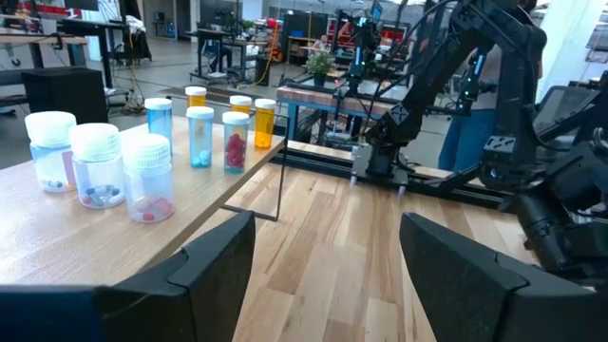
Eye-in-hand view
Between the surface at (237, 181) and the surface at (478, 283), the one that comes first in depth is the surface at (478, 283).
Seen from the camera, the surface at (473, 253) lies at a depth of 7.5 centimeters.
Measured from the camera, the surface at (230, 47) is 518.0 centimeters away.
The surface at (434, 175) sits 75.2 centimeters from the camera.
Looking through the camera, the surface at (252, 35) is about 503.4 centimeters away.
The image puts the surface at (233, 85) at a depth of 529.2 centimeters.
